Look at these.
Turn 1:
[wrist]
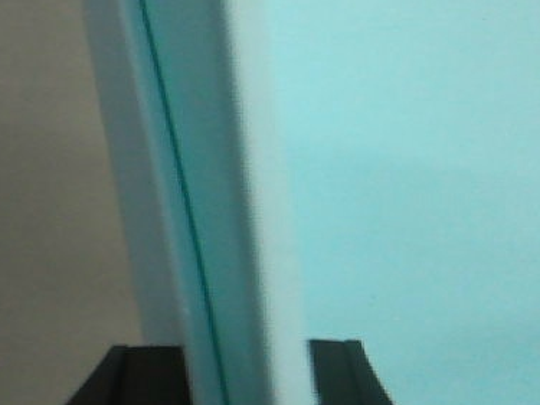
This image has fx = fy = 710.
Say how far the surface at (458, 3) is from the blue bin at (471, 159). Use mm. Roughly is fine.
44

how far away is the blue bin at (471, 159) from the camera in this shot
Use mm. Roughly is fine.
208

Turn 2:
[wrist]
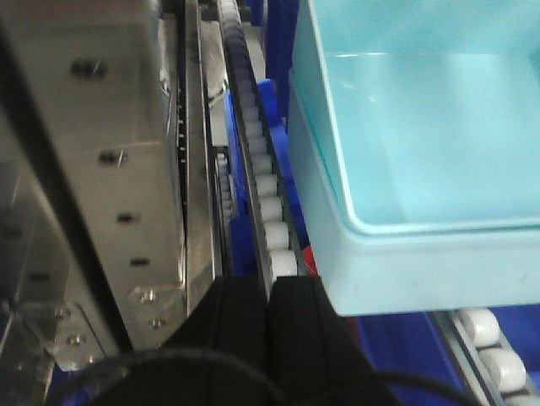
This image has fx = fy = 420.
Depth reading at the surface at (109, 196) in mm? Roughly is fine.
218

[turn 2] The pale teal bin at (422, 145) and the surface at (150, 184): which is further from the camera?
pale teal bin at (422, 145)

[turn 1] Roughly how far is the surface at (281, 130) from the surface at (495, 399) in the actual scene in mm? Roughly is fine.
99

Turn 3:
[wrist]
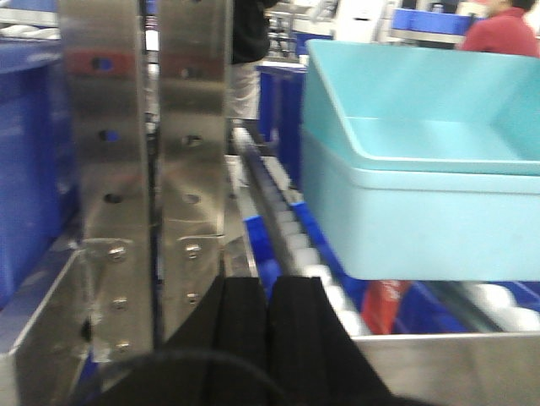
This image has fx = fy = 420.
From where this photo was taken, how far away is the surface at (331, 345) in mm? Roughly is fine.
88

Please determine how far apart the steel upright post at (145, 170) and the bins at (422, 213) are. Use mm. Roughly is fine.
226

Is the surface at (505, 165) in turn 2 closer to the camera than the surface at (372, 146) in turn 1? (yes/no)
no

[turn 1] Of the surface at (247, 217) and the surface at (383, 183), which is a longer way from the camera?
surface at (383, 183)

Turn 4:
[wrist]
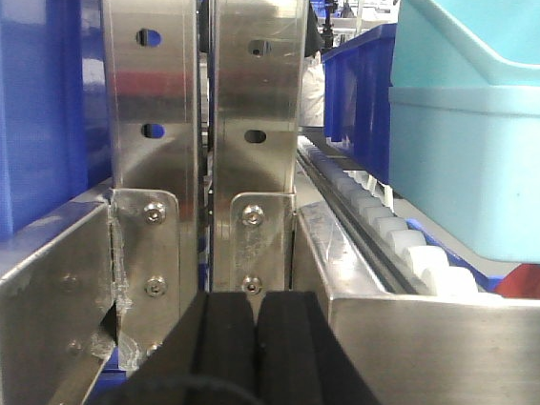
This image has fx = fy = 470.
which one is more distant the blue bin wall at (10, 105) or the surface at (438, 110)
surface at (438, 110)

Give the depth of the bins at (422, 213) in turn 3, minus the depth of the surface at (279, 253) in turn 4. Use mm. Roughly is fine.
53

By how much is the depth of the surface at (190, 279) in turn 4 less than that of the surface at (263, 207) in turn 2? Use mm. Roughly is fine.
106

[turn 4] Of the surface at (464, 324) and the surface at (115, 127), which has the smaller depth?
surface at (464, 324)

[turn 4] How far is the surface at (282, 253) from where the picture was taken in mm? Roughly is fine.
301

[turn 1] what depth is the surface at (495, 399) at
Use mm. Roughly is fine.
211

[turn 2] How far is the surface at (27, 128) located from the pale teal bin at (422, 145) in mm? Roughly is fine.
322

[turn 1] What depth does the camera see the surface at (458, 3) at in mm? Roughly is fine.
205

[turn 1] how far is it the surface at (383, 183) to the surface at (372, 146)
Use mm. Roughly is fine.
11

